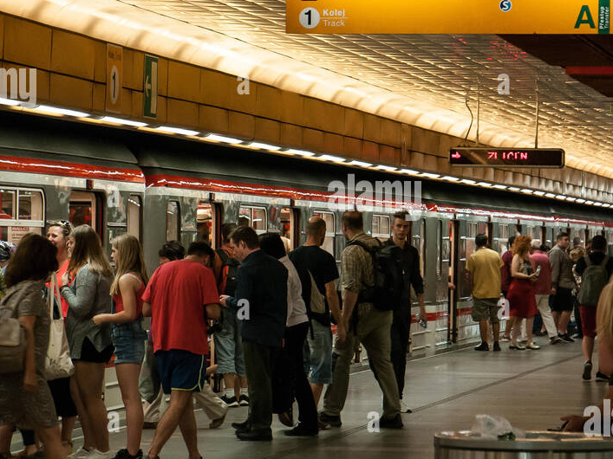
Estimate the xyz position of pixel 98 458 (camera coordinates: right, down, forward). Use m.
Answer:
(-1.54, 1.70, 10.30)

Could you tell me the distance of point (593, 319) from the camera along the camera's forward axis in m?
16.1

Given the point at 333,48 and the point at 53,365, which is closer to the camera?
the point at 53,365

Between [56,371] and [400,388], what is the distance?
4356 mm

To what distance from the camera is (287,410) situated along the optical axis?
11.9 meters

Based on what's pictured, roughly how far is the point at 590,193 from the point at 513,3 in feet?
96.1

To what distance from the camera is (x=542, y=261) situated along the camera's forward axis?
23312 millimetres

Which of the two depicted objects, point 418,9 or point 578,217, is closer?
point 418,9

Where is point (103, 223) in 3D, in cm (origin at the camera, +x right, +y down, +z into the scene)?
(-200, -6, 1374)

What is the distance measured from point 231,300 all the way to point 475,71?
4.85m

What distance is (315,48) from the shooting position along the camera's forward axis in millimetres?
15299

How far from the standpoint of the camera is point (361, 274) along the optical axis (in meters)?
11.9

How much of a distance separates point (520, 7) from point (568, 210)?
31.4 m

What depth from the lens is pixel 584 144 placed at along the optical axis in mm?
28154

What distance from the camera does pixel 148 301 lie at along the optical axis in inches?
395

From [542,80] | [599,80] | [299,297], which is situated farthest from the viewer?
[542,80]

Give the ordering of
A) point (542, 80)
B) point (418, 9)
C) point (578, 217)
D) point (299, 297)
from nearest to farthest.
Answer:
point (418, 9)
point (299, 297)
point (542, 80)
point (578, 217)

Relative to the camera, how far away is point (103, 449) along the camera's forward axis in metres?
9.91

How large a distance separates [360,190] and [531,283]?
3.28 m

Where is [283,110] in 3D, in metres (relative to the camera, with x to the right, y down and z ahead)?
(-0.29, -1.47, 17.06)

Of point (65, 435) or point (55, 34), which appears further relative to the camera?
point (55, 34)

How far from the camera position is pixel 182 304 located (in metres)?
9.79

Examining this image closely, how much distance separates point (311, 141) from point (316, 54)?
235 cm
